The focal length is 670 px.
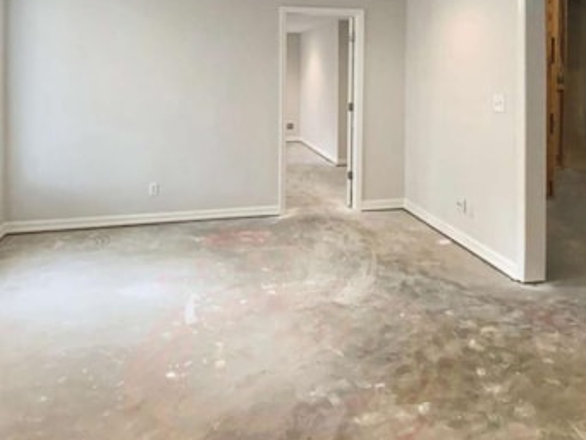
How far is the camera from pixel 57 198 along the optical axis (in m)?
6.44

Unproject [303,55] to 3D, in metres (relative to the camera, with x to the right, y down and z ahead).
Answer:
(0.22, -3.34, 13.85)

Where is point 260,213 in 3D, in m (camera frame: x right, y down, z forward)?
(-0.34, -0.06, 7.01)

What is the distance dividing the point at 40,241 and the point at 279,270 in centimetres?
235

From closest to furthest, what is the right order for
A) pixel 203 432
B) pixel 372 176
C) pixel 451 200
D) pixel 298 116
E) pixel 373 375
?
pixel 203 432 < pixel 373 375 < pixel 451 200 < pixel 372 176 < pixel 298 116

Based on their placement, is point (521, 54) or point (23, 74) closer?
point (521, 54)

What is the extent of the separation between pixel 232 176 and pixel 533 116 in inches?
126

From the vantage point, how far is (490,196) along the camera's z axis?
5262mm

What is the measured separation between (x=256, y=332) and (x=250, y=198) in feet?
10.9

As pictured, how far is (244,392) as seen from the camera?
3.03 m

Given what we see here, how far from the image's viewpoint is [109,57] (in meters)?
6.40

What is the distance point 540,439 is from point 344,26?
9.20 m

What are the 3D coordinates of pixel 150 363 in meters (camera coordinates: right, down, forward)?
(-0.72, 0.73, 3.35)

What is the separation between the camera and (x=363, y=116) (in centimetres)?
711

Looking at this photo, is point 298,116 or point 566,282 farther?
point 298,116

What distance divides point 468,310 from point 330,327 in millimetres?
919

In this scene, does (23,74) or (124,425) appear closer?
(124,425)

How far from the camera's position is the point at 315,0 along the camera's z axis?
680 cm

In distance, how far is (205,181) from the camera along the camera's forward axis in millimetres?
6813

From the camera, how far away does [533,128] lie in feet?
15.3

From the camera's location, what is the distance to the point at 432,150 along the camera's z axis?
257 inches

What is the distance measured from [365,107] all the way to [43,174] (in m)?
3.28

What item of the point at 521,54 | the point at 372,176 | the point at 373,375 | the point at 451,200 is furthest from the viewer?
the point at 372,176
